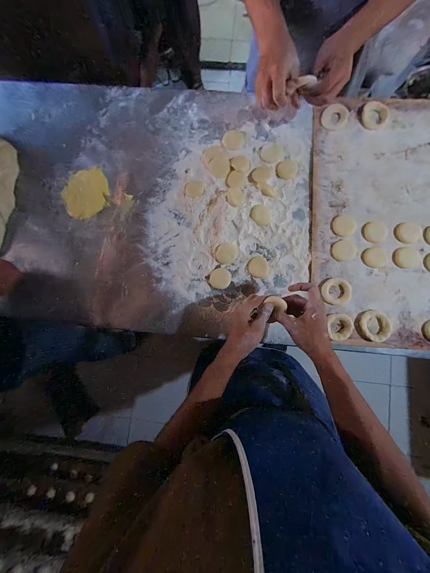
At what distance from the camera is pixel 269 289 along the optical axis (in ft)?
1.646

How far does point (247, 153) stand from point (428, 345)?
0.609m

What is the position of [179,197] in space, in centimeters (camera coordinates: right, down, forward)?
(-8.9, -22.3, 53.5)

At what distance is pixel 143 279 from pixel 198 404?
303 millimetres

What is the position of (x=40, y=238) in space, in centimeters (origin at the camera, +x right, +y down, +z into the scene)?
(-44.3, -12.1, 53.9)

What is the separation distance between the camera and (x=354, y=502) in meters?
0.281

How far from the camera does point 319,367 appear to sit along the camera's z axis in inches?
13.95

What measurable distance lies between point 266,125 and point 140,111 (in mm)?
335

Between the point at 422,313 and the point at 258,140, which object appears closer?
the point at 422,313

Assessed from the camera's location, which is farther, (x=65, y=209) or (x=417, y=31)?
(x=417, y=31)

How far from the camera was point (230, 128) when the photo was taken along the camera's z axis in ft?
1.791

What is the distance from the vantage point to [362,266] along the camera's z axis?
1.615ft

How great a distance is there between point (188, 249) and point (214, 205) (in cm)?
12.3

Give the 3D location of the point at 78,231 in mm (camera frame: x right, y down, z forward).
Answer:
(-344, -139, 538)

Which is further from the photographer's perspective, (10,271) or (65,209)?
(65,209)

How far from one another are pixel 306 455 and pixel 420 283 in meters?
0.443

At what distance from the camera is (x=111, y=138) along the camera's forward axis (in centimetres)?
56.2

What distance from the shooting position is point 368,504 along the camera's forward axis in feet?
0.902

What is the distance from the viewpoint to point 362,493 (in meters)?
0.282

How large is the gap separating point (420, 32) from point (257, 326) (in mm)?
1911

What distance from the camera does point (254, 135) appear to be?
546 mm
